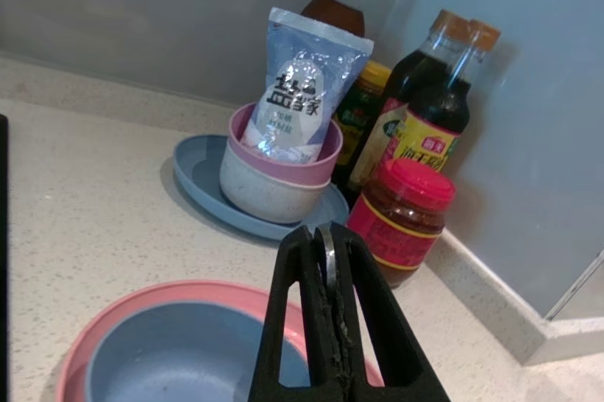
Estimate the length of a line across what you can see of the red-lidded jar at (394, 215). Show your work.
Actual size ≈ 8.5 cm
Opposite edges: (360, 193), (435, 242)
Size in pixels = sqrt((435 - 360)^2 + (242 - 193)^2) = 90 px
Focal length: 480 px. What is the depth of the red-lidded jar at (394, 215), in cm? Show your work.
Depth = focal length * actual size / size in pixels = 480 * 8.5 / 90 = 45.3 cm
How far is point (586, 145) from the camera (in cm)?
43.4
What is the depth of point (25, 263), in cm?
34.0
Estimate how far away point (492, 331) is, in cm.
49.5
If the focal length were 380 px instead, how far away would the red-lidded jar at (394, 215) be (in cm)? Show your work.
Depth = focal length * actual size / size in pixels = 380 * 8.5 / 90 = 35.9 cm
